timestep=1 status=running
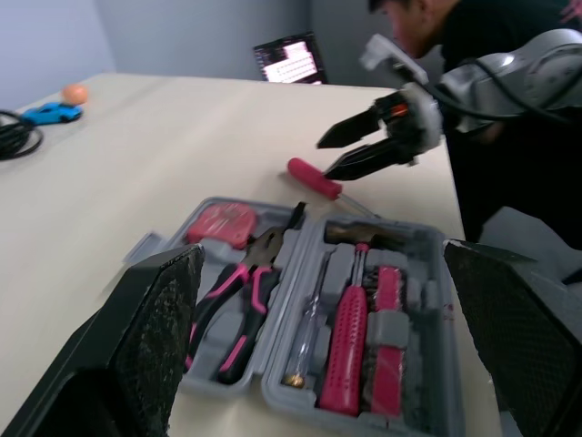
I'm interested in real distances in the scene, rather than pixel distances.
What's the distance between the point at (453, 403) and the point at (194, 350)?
around 16.9 cm
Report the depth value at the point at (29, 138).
around 56.7 cm
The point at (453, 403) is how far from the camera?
around 21.0 cm
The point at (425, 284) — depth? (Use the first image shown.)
around 29.1 cm
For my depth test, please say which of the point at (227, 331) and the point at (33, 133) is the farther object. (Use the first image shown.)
the point at (33, 133)
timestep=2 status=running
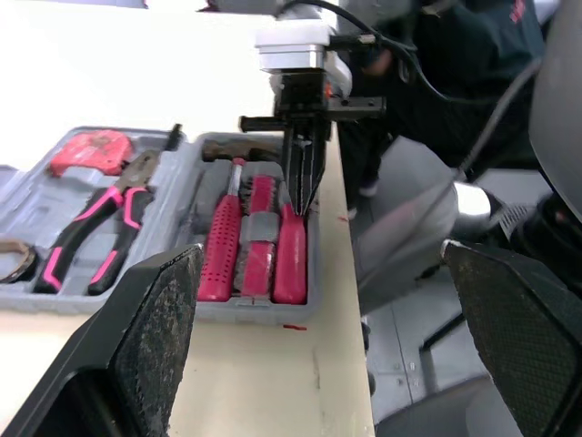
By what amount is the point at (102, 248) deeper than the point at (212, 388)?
around 5.4 cm
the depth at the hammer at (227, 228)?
around 26.4 cm
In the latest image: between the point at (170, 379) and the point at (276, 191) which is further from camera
the point at (276, 191)
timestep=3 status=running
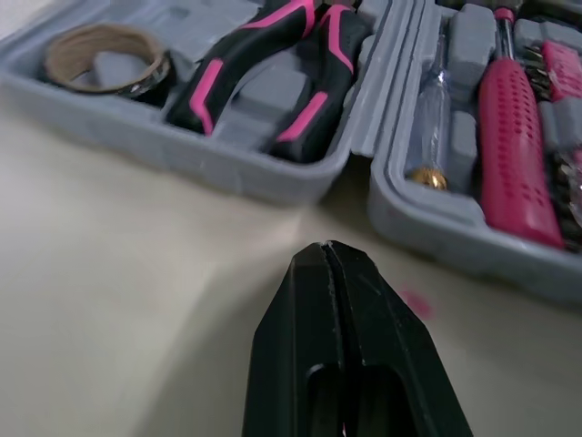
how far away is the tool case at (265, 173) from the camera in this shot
around 9.8 cm
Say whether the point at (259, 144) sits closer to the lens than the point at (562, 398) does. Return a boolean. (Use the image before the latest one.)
false
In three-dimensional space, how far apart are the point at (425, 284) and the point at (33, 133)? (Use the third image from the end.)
around 63.8 cm
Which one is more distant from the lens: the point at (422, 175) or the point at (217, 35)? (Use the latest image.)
the point at (217, 35)
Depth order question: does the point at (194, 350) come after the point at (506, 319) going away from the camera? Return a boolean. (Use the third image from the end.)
true
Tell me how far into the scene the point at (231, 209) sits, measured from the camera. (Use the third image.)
around 11.4 cm
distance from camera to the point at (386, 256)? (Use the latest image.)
around 10.8 cm
